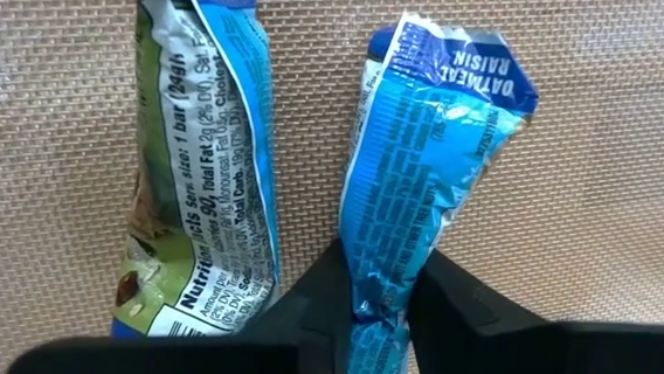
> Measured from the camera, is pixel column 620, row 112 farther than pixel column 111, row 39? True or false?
True.
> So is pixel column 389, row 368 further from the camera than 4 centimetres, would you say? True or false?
True.
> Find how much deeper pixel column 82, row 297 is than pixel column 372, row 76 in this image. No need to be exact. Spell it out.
Two centimetres.
